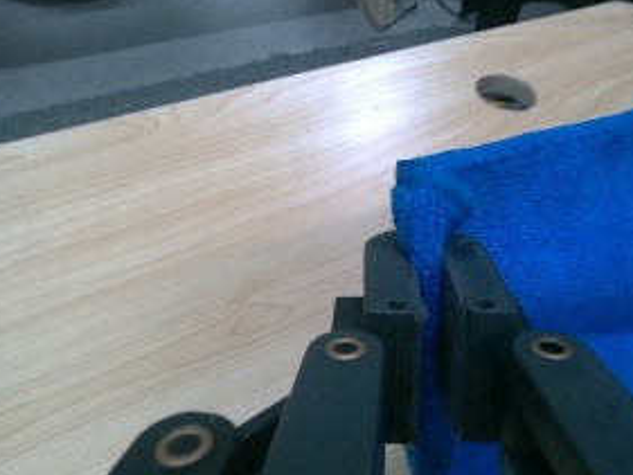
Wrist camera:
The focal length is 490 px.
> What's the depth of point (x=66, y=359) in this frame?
Maybe 0.23 meters.
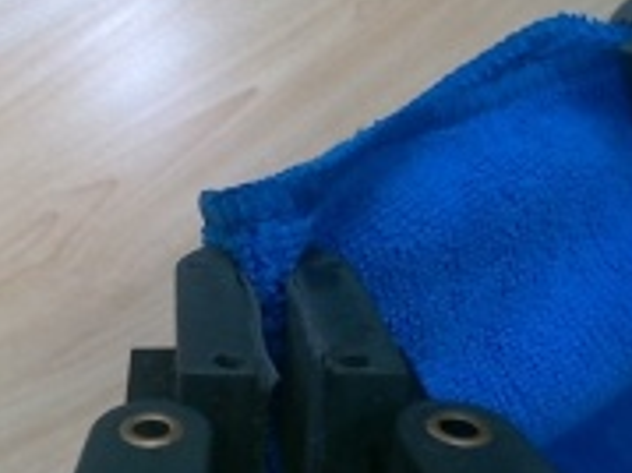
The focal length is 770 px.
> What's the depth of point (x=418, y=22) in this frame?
Maybe 0.35 meters.
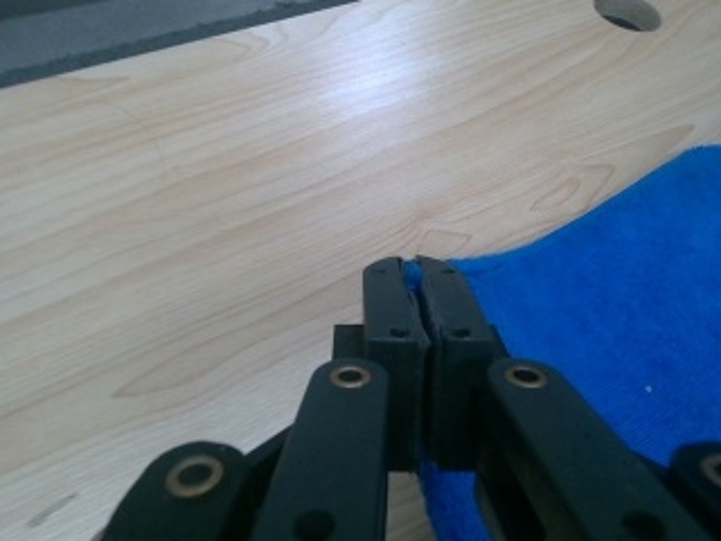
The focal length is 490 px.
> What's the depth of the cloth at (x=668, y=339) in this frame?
Maybe 0.20 meters.
